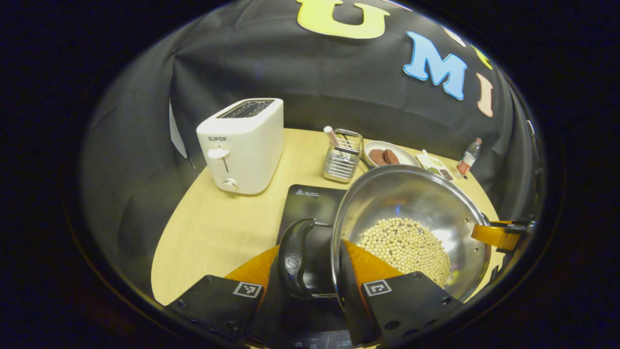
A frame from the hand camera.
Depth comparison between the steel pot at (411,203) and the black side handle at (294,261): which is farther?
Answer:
steel pot
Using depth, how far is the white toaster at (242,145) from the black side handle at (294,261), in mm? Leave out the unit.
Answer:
178
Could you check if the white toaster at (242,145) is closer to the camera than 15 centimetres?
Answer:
no
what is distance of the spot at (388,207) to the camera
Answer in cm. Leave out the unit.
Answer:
22.9
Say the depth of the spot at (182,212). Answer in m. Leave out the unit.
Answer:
0.230
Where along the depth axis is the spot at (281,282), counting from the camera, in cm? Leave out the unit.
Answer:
8.0
